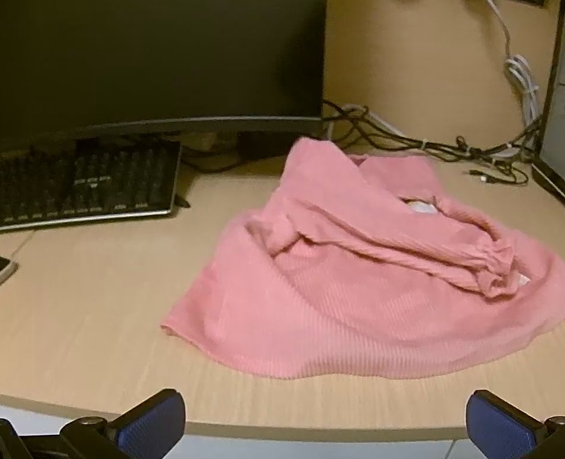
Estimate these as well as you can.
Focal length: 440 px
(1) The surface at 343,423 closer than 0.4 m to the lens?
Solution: yep
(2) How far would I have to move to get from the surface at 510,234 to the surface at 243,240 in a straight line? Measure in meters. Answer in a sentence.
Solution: The real-world distance between the surface at 510,234 and the surface at 243,240 is approximately 0.280 m.
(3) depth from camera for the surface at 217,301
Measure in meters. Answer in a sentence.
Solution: The camera's distance to the surface at 217,301 comes out to 0.370 m.
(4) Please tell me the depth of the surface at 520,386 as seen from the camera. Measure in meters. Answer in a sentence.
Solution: From the viewpoint of this photo, the surface at 520,386 is 0.295 m away.
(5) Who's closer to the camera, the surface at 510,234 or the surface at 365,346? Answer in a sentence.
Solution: From the camera's viewpoint, the closer of the surface at 510,234 and the surface at 365,346 is the surface at 365,346.
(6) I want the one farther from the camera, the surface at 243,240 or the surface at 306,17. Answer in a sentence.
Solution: Seen from the camera, of the surface at 243,240 and the surface at 306,17 the further one is the surface at 306,17.
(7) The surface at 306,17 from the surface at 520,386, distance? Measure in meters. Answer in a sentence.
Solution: The surface at 306,17 and the surface at 520,386 sit about 0.438 m from each other.
